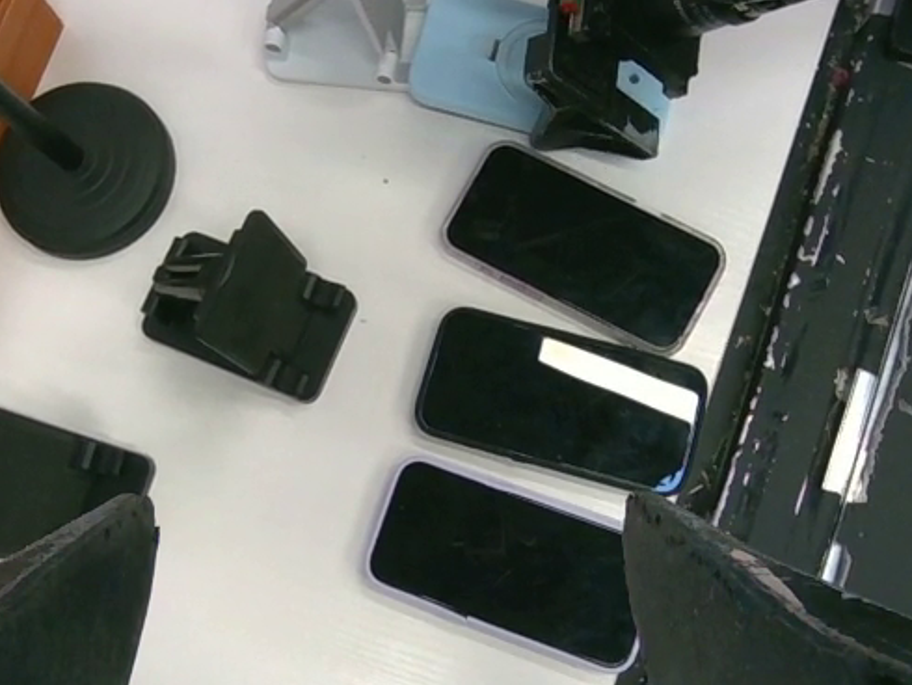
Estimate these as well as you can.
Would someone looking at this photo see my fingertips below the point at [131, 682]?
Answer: No
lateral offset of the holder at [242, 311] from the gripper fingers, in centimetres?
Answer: 7.2 cm to the left
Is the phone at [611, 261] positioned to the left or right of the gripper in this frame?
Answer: Right
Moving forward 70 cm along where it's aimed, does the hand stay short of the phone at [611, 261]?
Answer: No
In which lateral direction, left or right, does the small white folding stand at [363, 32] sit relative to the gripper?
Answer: Left
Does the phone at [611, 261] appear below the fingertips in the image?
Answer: No
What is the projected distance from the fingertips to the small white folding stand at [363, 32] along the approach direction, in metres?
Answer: 0.353 m
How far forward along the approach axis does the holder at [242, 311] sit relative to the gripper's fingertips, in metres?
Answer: 0.208 m
